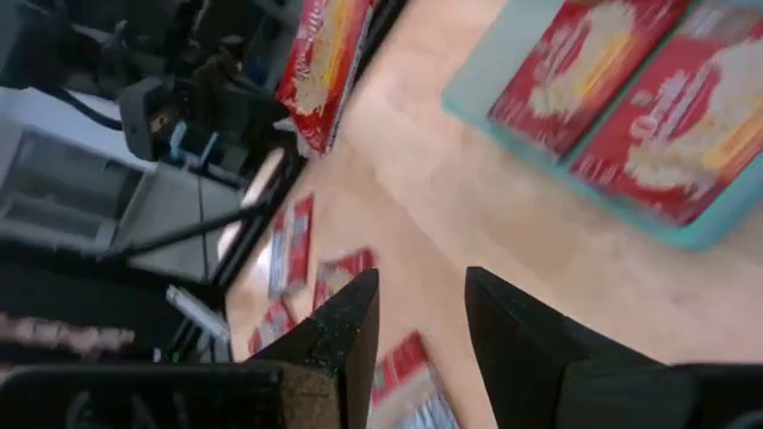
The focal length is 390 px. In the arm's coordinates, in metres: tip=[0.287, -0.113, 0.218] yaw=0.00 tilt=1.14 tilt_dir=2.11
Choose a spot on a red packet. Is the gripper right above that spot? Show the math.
Red packet: pixel (337, 272)
Where the gripper would land: (663, 370)
Error right in the picture ~ -0.319 m
Error up in the picture ~ 0.156 m
Picture right, in the arm's axes = (cos(yaw), sin(yaw)) = (cos(0.00), sin(0.00)) = (1.000, 0.000)
Picture up, in the arm's axes = (-sin(yaw), cos(yaw)) = (0.000, 1.000)
Move = error right * picture right + error up * picture up = -0.319 * (1.000, 0.000) + 0.156 * (0.000, 1.000) = (-0.319, 0.156) m
New position = tip + move = (0.287, -0.113) + (-0.319, 0.156) = (-0.032, 0.043) m
Distance to move = sqrt((-0.319)**2 + 0.156**2) = 0.355 m
Lined up (within 0.02 m)? 0.355 >= 0.02, so no
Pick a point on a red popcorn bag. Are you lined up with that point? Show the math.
Red popcorn bag: pixel (600, 39)
Where the gripper would land: (663, 370)
Error right in the picture ~ 0.044 m, after correcting for the viewing angle (in raw pixels, the point is left of the landing spot)
Error up in the picture ~ 0.262 m
Picture right, in the arm's axes = (cos(yaw), sin(yaw)) = (cos(0.00), sin(0.00)) = (1.000, 0.000)
Picture up, in the arm's axes = (-sin(yaw), cos(yaw)) = (0.000, 1.000)
Move = error right * picture right + error up * picture up = 0.044 * (1.000, 0.000) + 0.262 * (0.000, 1.000) = (0.044, 0.262) m
New position = tip + move = (0.287, -0.113) + (0.044, 0.262) = (0.331, 0.149) m
Distance to move = sqrt(0.044**2 + 0.262**2) = 0.266 m
Lined up (within 0.02 m)? 0.266 >= 0.02, so no
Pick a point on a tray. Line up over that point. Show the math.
Tray: pixel (522, 22)
Where the gripper would land: (663, 370)
Error right in the picture ~ -0.003 m
Error up in the picture ~ 0.310 m
Picture right, in the arm's axes = (cos(yaw), sin(yaw)) = (cos(0.00), sin(0.00)) = (1.000, 0.000)
Picture up, in the arm's axes = (-sin(yaw), cos(yaw)) = (0.000, 1.000)
Move = error right * picture right + error up * picture up = -0.003 * (1.000, 0.000) + 0.310 * (0.000, 1.000) = (-0.003, 0.310) m
New position = tip + move = (0.287, -0.113) + (-0.003, 0.310) = (0.284, 0.197) m
Distance to move = sqrt((-0.003)**2 + 0.310**2) = 0.310 m
Already lined up (within 0.02 m)? 0.310 >= 0.02, so no
